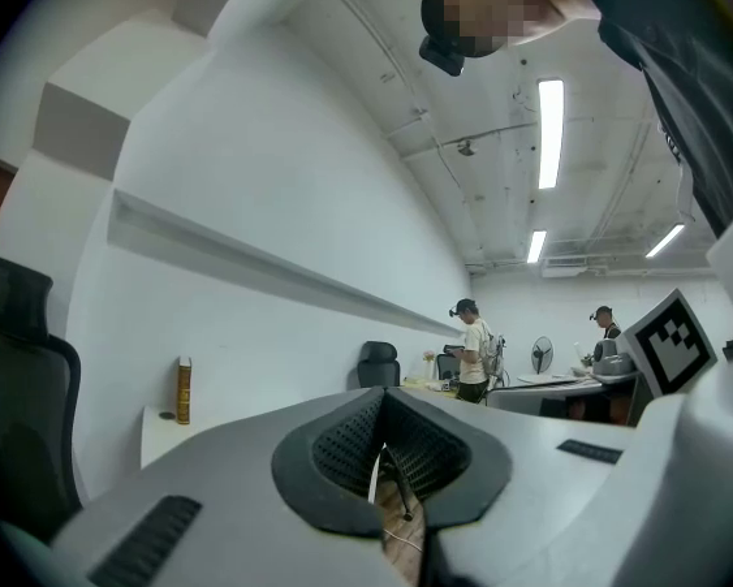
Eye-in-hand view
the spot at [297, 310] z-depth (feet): 3
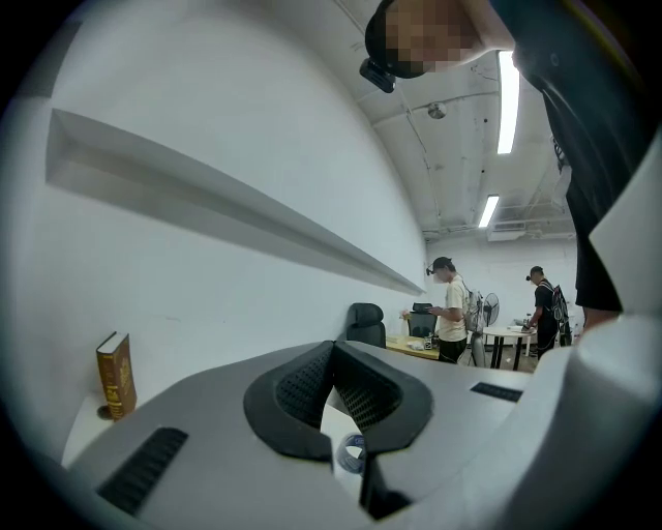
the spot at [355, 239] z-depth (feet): 3
